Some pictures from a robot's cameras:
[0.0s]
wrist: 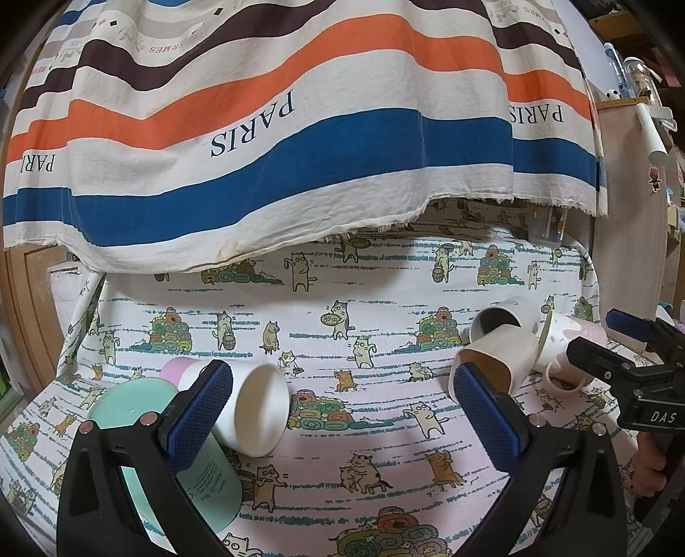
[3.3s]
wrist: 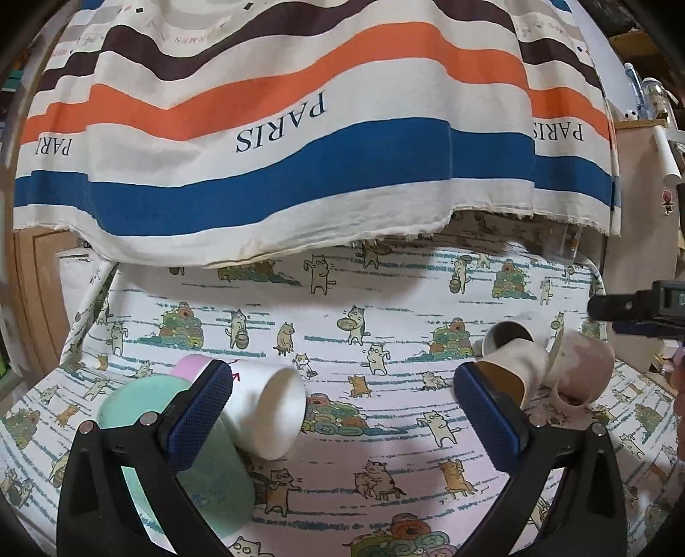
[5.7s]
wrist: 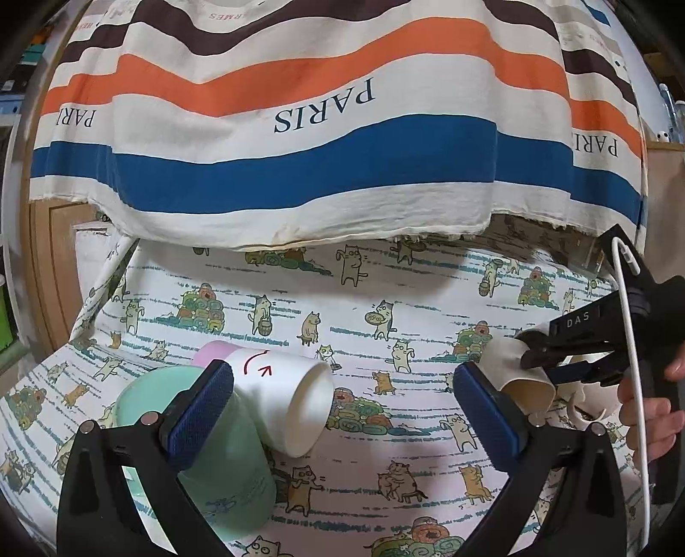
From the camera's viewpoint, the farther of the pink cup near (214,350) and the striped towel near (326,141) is the striped towel.
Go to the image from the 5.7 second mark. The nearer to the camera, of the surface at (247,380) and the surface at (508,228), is the surface at (247,380).
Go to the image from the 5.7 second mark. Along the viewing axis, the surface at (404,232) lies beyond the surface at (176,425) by 15.8 centimetres.
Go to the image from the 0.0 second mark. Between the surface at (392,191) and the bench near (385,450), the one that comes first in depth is the bench near (385,450).
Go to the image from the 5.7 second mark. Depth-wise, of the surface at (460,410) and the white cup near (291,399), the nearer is the white cup near (291,399).
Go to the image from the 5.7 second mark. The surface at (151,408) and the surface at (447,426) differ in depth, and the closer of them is the surface at (151,408).
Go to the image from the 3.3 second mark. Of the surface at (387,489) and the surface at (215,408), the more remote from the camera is the surface at (387,489).
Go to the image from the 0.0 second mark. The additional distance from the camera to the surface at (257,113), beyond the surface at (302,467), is 7.9 centimetres.
